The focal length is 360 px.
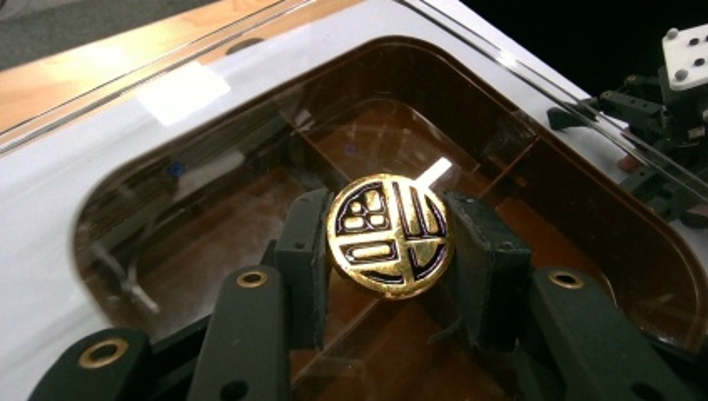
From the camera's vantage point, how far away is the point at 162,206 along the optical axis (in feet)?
0.686

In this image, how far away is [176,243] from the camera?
0.219m

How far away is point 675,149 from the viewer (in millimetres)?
240

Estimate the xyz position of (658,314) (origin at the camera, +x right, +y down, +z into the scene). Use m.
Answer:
(0.191, 0.072, 0.223)

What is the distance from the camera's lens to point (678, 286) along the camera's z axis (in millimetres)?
219

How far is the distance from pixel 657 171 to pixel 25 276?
39.3 cm

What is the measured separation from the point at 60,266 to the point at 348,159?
19.0cm

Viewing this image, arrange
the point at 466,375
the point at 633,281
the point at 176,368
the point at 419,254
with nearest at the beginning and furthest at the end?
the point at 176,368 < the point at 419,254 < the point at 466,375 < the point at 633,281

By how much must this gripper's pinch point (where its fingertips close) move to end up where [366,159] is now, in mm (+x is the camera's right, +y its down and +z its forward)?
(0, -37, 164)

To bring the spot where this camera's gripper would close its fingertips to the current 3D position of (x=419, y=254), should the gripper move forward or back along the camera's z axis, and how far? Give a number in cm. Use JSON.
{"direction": "back", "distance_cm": 2.2}

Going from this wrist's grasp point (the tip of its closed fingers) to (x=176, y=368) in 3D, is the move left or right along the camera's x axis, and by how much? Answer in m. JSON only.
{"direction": "left", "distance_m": 0.042}

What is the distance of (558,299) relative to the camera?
6.4cm

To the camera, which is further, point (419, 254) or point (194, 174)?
point (194, 174)

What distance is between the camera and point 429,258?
0.296ft

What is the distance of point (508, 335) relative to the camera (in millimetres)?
77

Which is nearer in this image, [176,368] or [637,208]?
[176,368]

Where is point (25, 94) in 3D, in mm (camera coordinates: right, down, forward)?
(-259, -84, 285)

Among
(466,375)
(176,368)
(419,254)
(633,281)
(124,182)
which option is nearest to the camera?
(176,368)

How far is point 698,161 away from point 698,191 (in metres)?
0.020

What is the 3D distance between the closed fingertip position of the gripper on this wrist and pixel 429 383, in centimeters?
14.3

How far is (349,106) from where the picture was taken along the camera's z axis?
0.958 ft

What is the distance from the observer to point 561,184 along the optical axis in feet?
0.848

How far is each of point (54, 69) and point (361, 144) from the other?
0.884 ft

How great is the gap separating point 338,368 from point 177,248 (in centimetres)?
11.8

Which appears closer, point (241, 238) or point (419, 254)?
point (419, 254)

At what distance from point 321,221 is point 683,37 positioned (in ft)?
0.935

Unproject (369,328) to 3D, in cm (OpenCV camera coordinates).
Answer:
(1.1, 7.7, 21.7)
